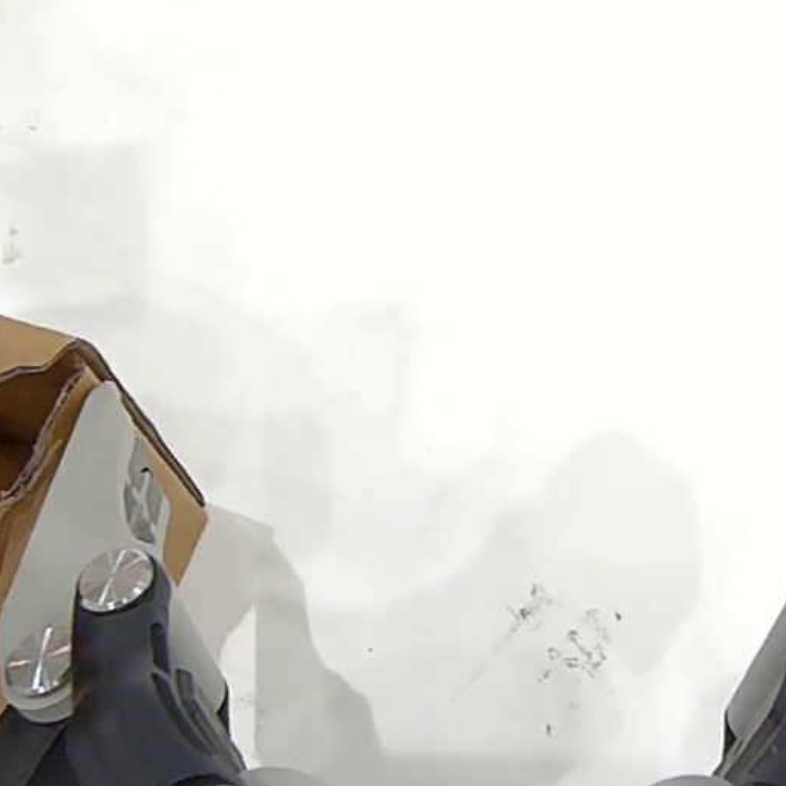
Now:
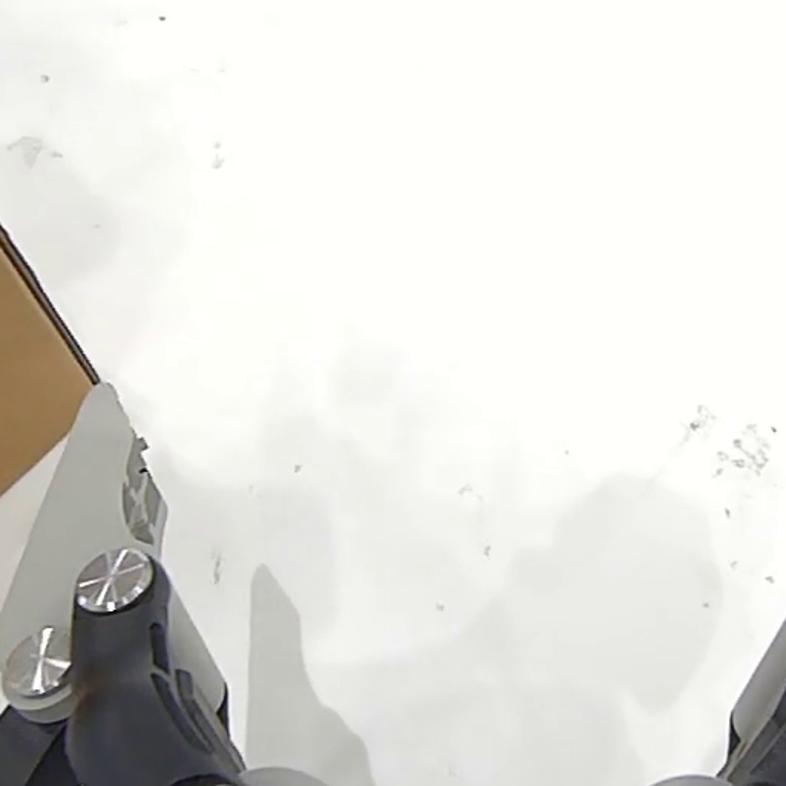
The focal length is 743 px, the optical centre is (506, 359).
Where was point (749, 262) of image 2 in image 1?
[623, 382]
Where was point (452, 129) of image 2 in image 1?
[295, 205]
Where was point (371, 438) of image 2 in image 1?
hidden
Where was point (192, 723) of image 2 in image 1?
on the gripper
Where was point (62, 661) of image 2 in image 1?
on the gripper
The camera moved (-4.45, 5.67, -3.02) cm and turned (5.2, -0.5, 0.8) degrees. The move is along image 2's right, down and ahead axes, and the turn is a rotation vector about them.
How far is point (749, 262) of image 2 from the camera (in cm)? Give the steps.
Same point in image 1: (623, 382)
Lens distortion: small
With the camera's turn undone = (623, 382) rotated by (-5.2, 0.5, -0.8) degrees = (631, 448)
Disparity in y = 448 - 262 = 186 px
Pixels from centre = 448 - 359 = 89 px
Depth = (focal length * move down - pixels from centre * move ahead) / disparity = (743 * 5.67 - 89 * (-3.02)) / 186 = (4212.81 - (-268.78)) / 186 = 4481.59 / 186 = 24.1 cm
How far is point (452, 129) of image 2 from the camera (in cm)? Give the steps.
Same point in image 1: (295, 205)
Lens distortion: small
With the camera's turn undone = (295, 205) rotated by (-5.2, 0.5, -0.8) degrees = (303, 277)
Disparity in x = 303 - 452 = -149 px
Pixels from centre = 303 - 506 = -203 px
Depth = (focal length * move right - pixels from centre * move ahead) / disparity = (743 * (-4.45) - (-203) * (-3.02)) / (-149) = (-3306.35 - 613.06) / (-149) = -3919.41 / (-149) = 26.3 cm
